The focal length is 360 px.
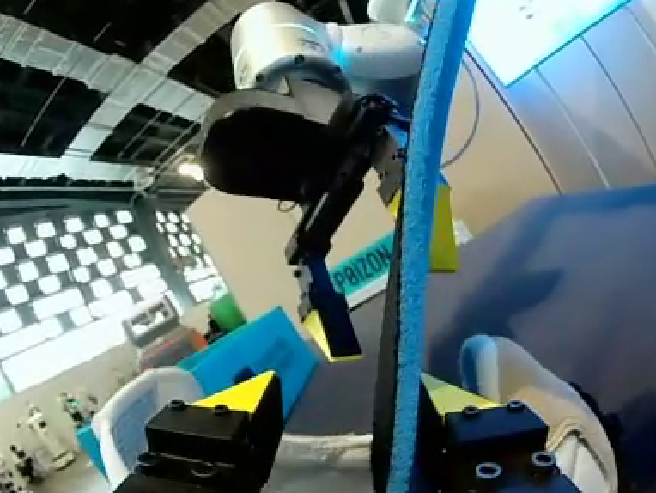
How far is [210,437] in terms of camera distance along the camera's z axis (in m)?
0.072

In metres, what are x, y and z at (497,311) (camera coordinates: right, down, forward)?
(0.206, 0.081, 0.406)

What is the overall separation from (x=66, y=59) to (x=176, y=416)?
675.3 centimetres

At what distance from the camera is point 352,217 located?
2.331 metres

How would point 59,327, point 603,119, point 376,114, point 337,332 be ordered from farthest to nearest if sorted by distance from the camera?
point 59,327, point 603,119, point 337,332, point 376,114

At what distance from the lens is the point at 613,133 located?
168.1 cm

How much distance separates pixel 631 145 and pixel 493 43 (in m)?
1.164

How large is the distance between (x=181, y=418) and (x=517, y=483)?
8.0cm

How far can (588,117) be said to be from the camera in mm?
1721

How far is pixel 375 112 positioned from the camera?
7.14 inches

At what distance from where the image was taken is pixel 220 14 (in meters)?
5.458

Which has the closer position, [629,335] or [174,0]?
[629,335]

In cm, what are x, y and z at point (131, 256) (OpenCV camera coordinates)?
(-468.8, 26.7, 775.9)

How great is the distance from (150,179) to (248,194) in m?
9.592

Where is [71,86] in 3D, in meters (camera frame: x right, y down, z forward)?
(-4.715, -2.828, 4.901)

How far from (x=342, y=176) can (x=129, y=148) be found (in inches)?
353.06

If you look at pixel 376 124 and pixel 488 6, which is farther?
pixel 488 6

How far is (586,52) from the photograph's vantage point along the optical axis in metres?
1.620

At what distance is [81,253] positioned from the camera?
22.678 feet

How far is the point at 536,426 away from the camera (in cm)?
6.7

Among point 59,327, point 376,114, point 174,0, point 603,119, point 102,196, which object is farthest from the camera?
point 102,196

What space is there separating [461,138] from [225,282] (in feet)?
6.465

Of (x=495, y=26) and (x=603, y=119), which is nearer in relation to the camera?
(x=495, y=26)
